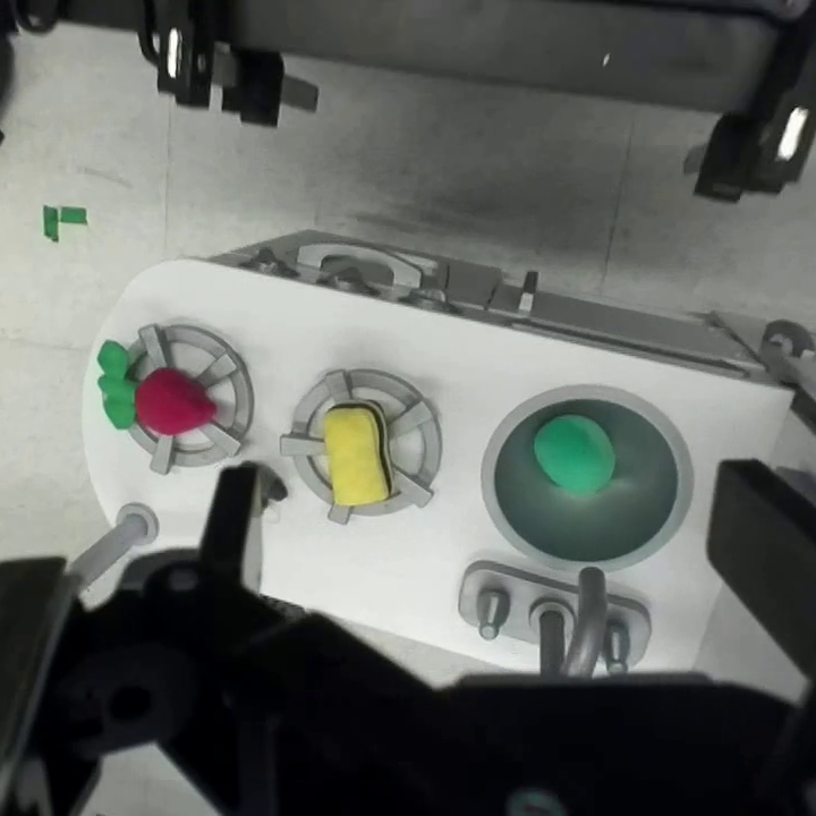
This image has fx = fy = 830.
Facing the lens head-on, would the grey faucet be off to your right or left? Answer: left
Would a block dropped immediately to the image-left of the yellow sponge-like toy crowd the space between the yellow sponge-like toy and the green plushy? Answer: no
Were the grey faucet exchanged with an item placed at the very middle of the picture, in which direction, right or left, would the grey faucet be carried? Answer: left
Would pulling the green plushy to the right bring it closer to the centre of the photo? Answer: no
